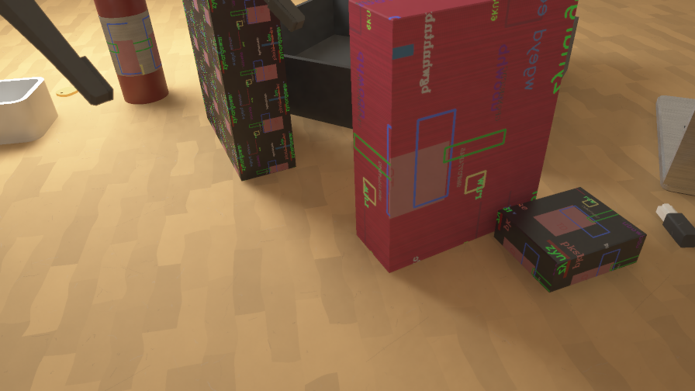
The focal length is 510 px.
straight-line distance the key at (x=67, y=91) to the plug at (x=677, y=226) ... 75.9 cm
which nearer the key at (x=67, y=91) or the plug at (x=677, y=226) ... the plug
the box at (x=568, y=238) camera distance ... 38.4 cm
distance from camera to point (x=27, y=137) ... 60.8 cm
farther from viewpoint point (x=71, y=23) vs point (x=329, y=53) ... point (x=71, y=23)
